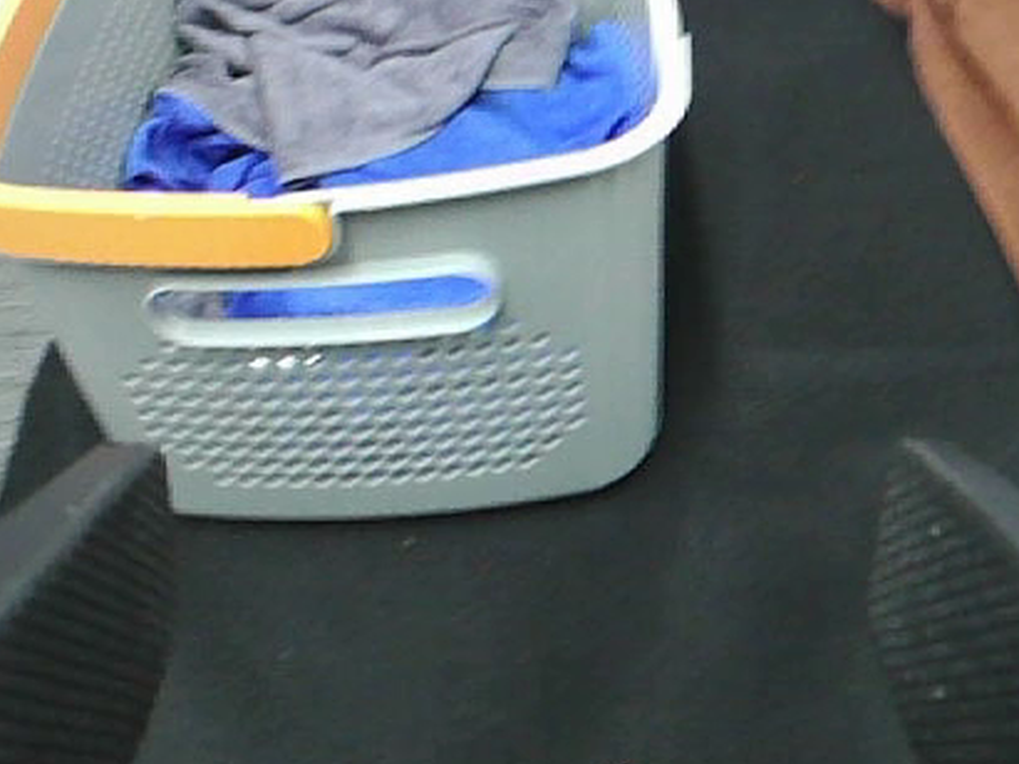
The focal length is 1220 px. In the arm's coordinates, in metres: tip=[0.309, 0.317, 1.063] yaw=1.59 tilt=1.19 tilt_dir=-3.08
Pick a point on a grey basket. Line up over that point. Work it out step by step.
Grey basket: at (410, 388)
Going straight down, the gripper lands: below the picture
Gap right in the picture: about -0.064 m
Gap up in the picture: about 0.220 m
Picture right, in the arm's axes = (cos(yaw), sin(yaw)) = (cos(1.59), sin(1.59)) = (-0.019, 1.000)
Picture up, in the arm's axes = (-sin(yaw), cos(yaw)) = (-1.000, -0.019)
Move = gap right * picture right + gap up * picture up = -0.064 * (-0.019, 1.000) + 0.220 * (-1.000, -0.019) = (-0.219, -0.068) m
Target = tip + move = (0.309, 0.317) + (-0.219, -0.068) = (0.090, 0.249) m
Length of the move = sqrt((-0.219)^2 + (-0.068)^2) = 0.229 m
Lined up already (within 0.02 m)? 0.229 >= 0.02, so no
